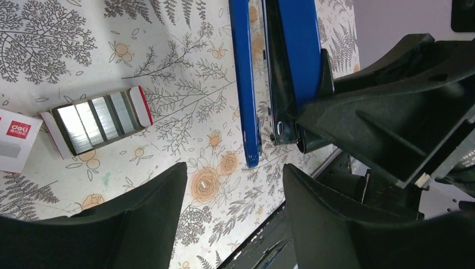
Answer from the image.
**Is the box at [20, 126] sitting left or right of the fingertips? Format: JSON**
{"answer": "left"}

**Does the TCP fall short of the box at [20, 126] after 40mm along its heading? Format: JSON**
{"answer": false}

